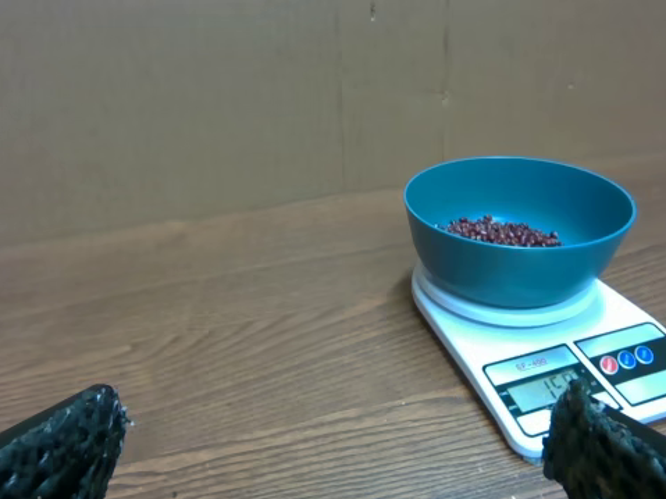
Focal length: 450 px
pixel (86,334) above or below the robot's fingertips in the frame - Above.
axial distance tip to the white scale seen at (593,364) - 168 millimetres.
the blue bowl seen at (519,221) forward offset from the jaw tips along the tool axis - 319 millimetres.
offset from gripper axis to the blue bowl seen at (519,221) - 162 millimetres to the right; 87 millimetres down.
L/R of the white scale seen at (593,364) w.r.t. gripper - Right.
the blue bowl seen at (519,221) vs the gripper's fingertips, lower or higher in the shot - Higher.
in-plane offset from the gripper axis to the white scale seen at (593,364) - 168 millimetres to the right; 129 millimetres down.
